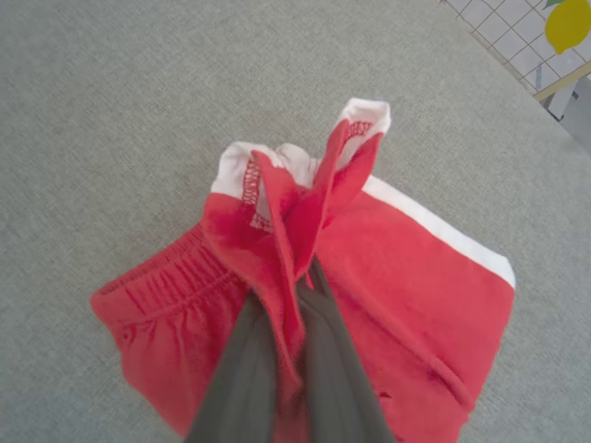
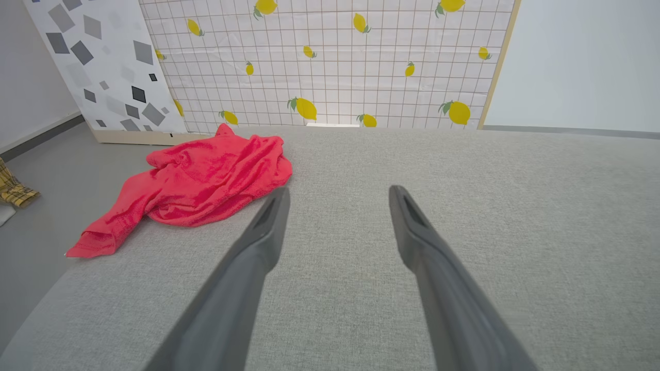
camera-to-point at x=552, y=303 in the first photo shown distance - 207 mm
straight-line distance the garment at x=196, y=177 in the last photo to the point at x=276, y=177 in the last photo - 98 mm
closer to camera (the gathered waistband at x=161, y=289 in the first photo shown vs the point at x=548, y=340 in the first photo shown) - the gathered waistband at x=161, y=289 in the first photo shown
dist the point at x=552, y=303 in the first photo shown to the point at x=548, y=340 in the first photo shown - 24 mm
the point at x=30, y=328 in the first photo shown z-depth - 136 mm
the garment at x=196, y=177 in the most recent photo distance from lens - 309 mm
